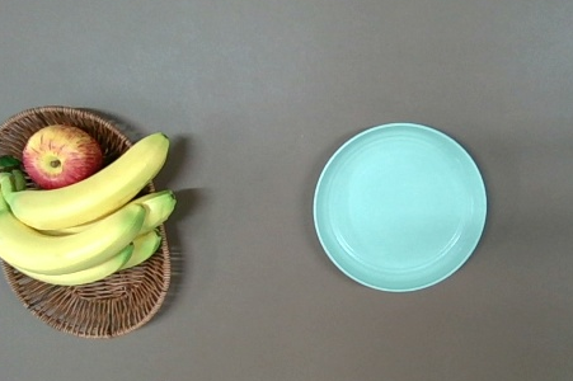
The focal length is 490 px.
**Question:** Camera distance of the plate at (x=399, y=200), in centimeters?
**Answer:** I'd estimate 58.7 centimeters.

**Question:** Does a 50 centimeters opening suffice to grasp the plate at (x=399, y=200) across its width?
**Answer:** Yes.

